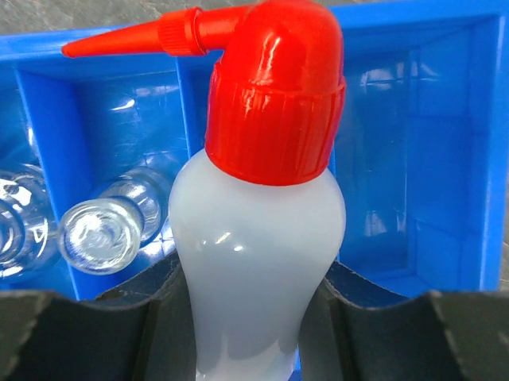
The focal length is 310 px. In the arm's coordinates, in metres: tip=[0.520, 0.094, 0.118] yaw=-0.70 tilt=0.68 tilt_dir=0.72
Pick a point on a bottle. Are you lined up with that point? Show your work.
Bottle: at (29, 252)
Going straight down, the gripper lands at: (249, 234)
Offset right in the image ≈ -0.126 m
Offset up in the image ≈ -0.020 m
Image right, in the arm's axes = (cos(yaw), sin(yaw)) = (cos(-0.70), sin(-0.70)) = (0.765, -0.644)
Image up, in the arm's axes = (-sin(yaw), cos(yaw)) = (0.644, 0.765)
Move = offset right · image right + offset up · image up = -0.126 · (0.765, -0.644) + (-0.020) · (0.644, 0.765) = (-0.109, 0.066) m
New position = tip + move = (0.520, 0.094) + (-0.109, 0.066) = (0.411, 0.160) m
Length of the move = √((-0.109)² + 0.066²) = 0.127 m
Lined up (within 0.02 m)? 0.127 ≥ 0.02, so no
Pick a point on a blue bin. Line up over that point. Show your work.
Blue bin: at (419, 158)
Going straight down, the gripper lands at: (249, 234)
Offset right in the image ≈ 0.138 m
Offset up in the image ≈ 0.027 m
Image right, in the arm's axes = (cos(yaw), sin(yaw)) = (cos(-0.70), sin(-0.70)) = (0.765, -0.644)
Image up, in the arm's axes = (-sin(yaw), cos(yaw)) = (0.644, 0.765)
Move = offset right · image right + offset up · image up = 0.138 · (0.765, -0.644) + 0.027 · (0.644, 0.765) = (0.123, -0.068) m
New position = tip + move = (0.520, 0.094) + (0.123, -0.068) = (0.643, 0.026) m
Length of the move = √(0.123² + (-0.068)²) = 0.141 m
Lined up before the move (within 0.02 m)? 0.141 ≥ 0.02, so no
